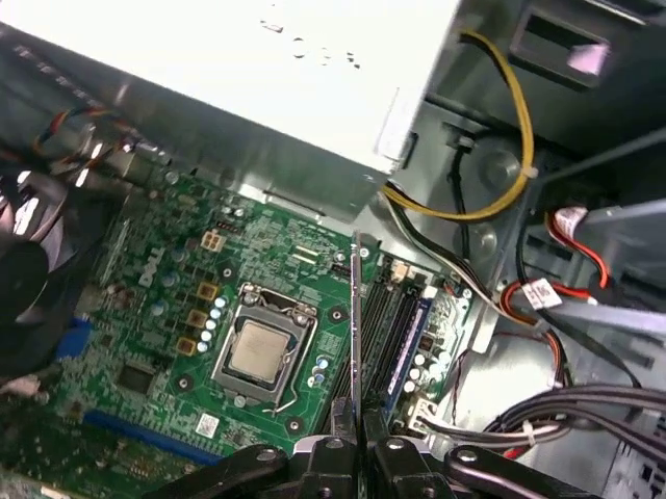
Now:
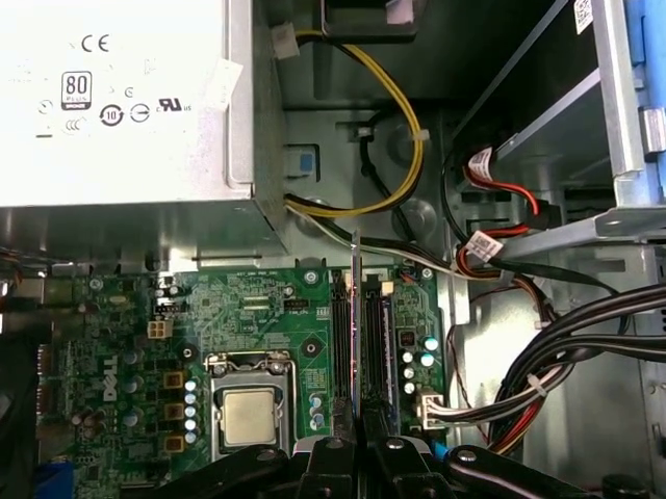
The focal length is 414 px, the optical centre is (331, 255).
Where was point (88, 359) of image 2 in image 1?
[139, 241]
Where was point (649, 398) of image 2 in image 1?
[611, 487]
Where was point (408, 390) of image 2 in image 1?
[407, 388]
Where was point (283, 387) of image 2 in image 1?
[299, 338]
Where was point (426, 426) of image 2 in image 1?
[411, 426]
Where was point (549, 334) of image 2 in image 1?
[559, 394]
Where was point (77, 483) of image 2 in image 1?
[89, 343]
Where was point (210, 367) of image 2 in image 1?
[243, 294]
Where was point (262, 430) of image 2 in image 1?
[266, 368]
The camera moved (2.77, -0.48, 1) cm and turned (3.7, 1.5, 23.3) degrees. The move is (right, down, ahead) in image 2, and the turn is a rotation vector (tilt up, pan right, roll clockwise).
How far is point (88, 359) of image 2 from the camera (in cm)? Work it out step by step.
Match in image 1: (139, 241)
Lens distortion: small
Without the rotation = (139, 241) rotated by (-3.7, -1.5, -23.3) degrees = (141, 348)
Parallax in x = 141 − 88 = 53 px
Pixels from centre = 141 − 331 = -190 px
Depth = (focal length × move right − pixels from centre × move ahead) ÷ parallax = (414 × 2.77 − (-190) × 1) ÷ 53 = (1146.78 − (-190)) ÷ 53 = 1336.78 ÷ 53 = 25.2 cm
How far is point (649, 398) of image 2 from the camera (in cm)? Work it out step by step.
Match in image 1: (611, 487)
Lens distortion: small
Without the rotation = (611, 487) rotated by (-3.7, -1.5, -23.3) degrees = (678, 386)
Parallax in x = 678 − 649 = 29 px
Pixels from centre = 678 − 331 = 347 px
Depth = (focal length × move right − pixels from centre × move ahead) ÷ parallax = (414 × 2.77 − 347 × 1) ÷ 29 = (1146.78 − 347) ÷ 29 = 799.78 ÷ 29 = 27.6 cm
